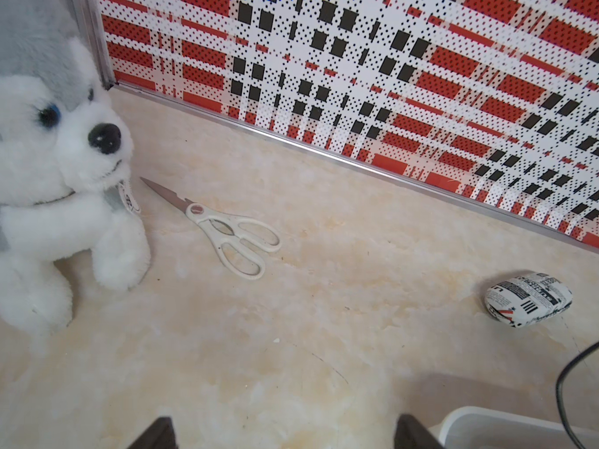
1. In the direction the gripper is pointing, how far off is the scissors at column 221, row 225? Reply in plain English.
Depth-wise, along the approach, the scissors at column 221, row 225 lies in front of the fingers by 29.4 cm.
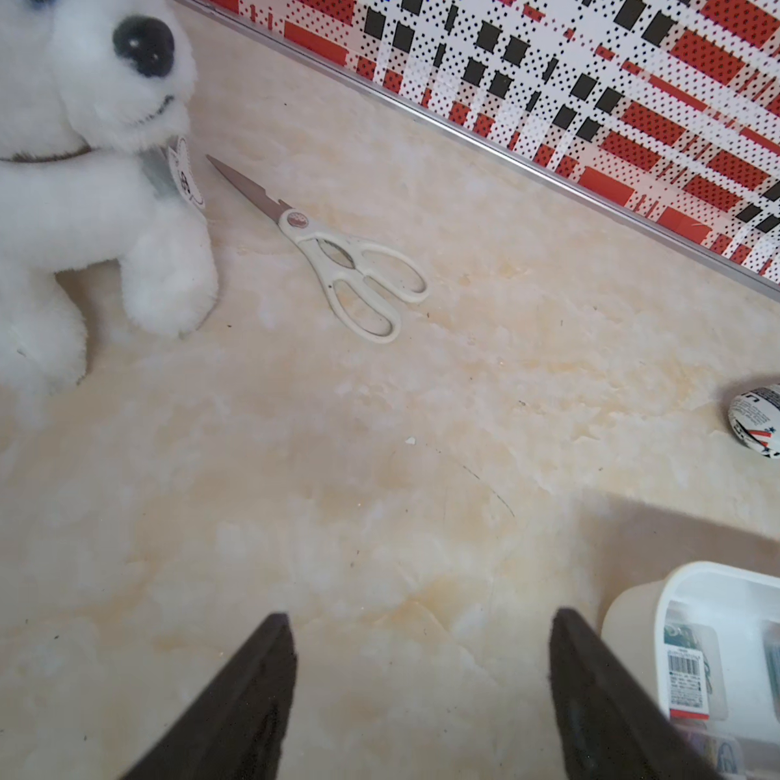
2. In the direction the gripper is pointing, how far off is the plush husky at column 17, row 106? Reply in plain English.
Depth-wise, along the approach, the plush husky at column 17, row 106 lies in front of the fingers by 10.3 cm.
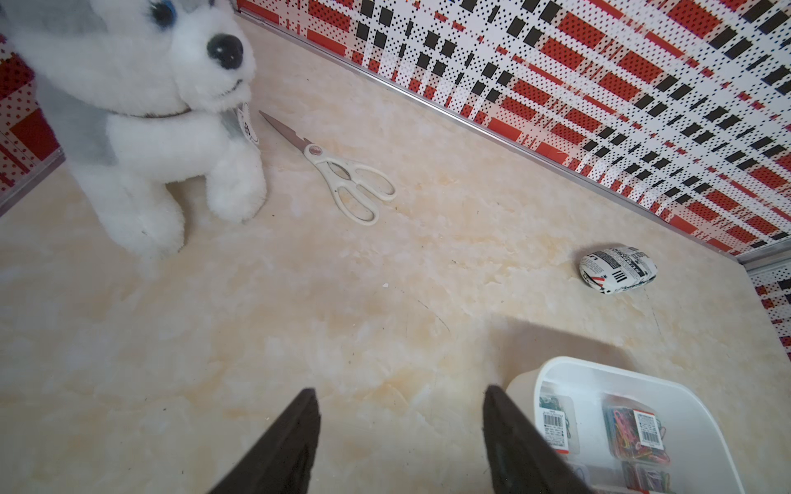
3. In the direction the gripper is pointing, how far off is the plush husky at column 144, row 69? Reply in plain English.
Depth-wise, along the approach, the plush husky at column 144, row 69 lies in front of the fingers by 10.5 cm.
